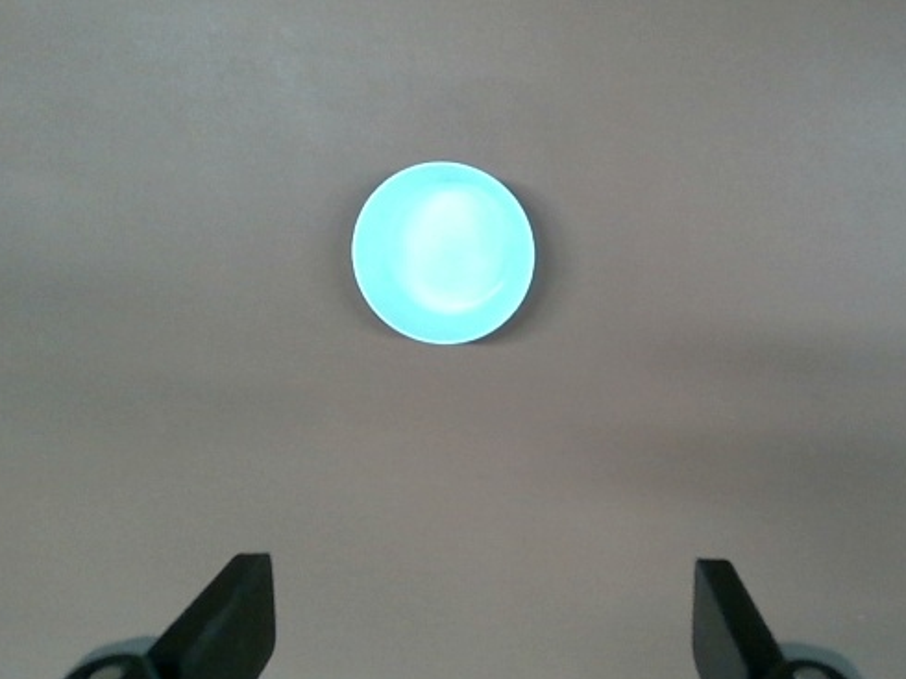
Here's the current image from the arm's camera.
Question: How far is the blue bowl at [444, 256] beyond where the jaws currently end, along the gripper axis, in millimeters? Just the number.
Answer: 351

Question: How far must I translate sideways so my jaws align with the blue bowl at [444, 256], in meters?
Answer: 0.051 left

